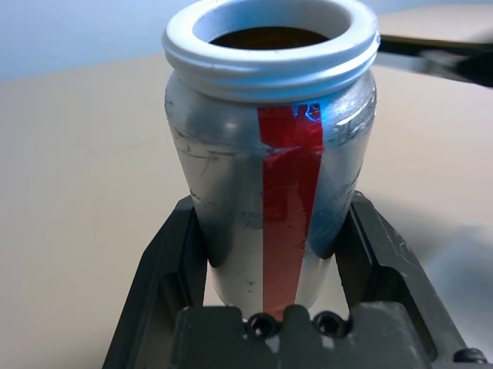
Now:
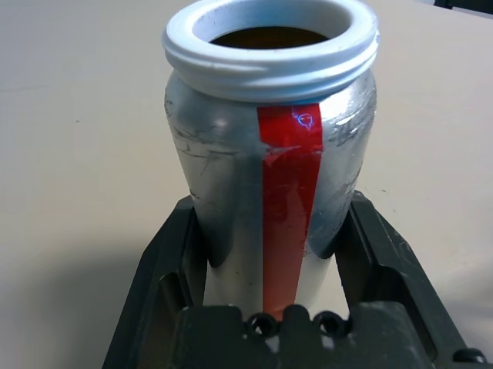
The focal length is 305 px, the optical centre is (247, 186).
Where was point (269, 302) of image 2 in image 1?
moved
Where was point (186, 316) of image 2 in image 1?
on the gripper
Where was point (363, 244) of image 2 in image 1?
on the gripper
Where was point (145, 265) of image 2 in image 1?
on the gripper
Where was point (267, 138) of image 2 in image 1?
moved
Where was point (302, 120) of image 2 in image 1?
moved
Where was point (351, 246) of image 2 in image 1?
on the gripper
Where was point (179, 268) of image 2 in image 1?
on the gripper
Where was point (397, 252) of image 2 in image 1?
on the gripper
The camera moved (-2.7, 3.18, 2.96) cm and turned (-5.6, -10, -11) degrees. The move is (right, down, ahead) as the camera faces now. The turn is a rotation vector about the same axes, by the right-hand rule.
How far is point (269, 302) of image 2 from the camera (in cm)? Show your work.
Match in image 1: it moved, so can't triangulate
Depth by eye ≈ 10.4 cm
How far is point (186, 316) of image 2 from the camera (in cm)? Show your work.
Match in image 1: it moves with the camera, so can't triangulate
Depth by eye ≈ 6.2 cm
